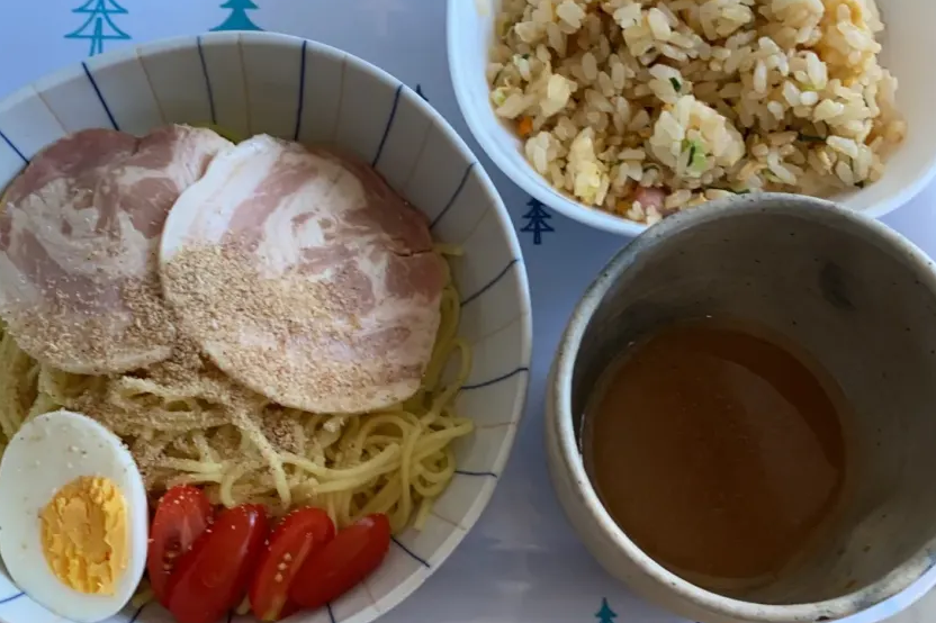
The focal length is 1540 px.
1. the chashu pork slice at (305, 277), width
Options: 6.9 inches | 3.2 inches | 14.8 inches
3.2 inches
